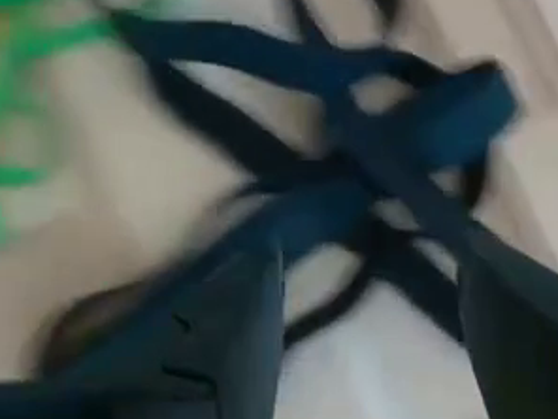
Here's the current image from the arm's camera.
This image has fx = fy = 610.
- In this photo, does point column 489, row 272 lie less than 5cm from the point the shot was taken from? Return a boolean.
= False
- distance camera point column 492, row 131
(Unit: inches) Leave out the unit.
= 6.7
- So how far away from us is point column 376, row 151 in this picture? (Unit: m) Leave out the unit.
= 0.171
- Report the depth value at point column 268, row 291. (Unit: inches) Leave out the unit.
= 3.3
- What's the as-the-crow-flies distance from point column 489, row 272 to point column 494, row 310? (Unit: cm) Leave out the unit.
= 0.6
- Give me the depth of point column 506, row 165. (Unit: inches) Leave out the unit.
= 8.1
